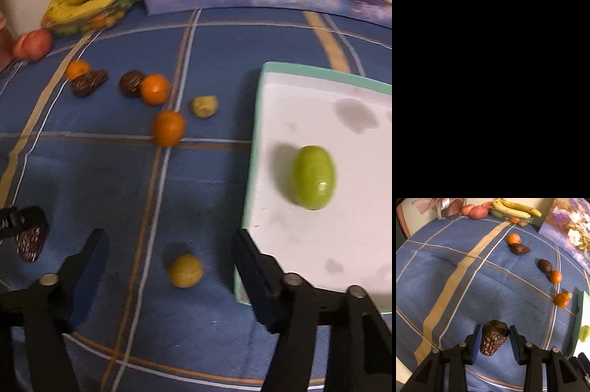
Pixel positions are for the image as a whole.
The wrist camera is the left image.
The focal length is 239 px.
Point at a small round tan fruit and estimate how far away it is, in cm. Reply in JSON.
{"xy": [185, 270], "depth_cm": 16.2}
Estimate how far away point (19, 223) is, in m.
0.131
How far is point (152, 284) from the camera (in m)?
0.181
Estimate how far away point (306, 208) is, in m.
0.159
